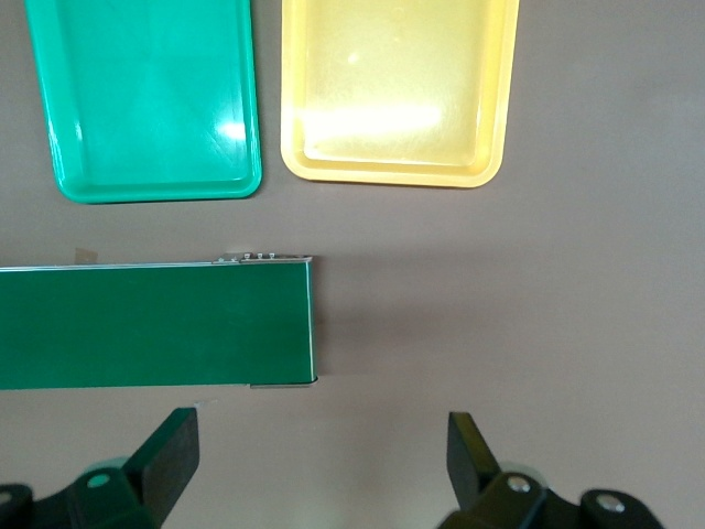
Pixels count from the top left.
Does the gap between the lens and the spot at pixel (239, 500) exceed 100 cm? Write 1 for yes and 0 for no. 0
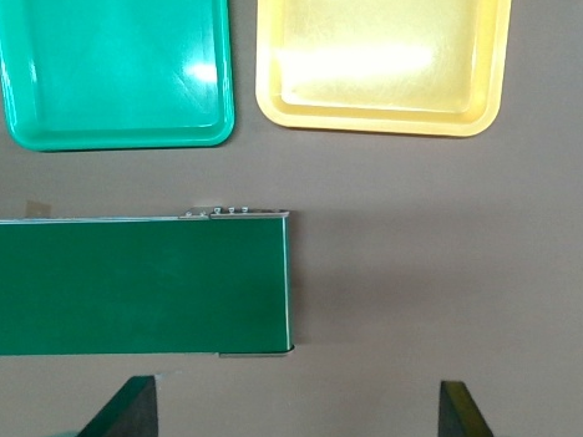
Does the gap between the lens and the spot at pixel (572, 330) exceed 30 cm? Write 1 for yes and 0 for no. 1
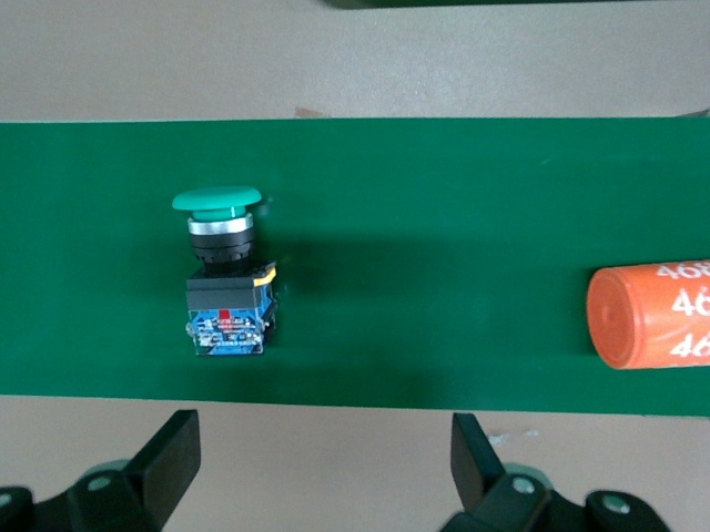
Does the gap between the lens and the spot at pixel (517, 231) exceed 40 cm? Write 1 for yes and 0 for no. 0
